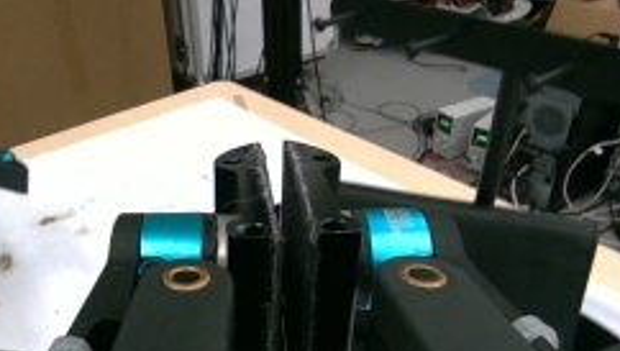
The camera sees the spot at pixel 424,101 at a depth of 231 cm.
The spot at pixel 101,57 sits 188 cm from the camera.
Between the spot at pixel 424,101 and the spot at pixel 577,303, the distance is 204 cm.
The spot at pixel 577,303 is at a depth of 33 cm.
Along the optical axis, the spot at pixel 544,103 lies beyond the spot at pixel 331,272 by 147 cm.
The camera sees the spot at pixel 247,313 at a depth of 9 cm.
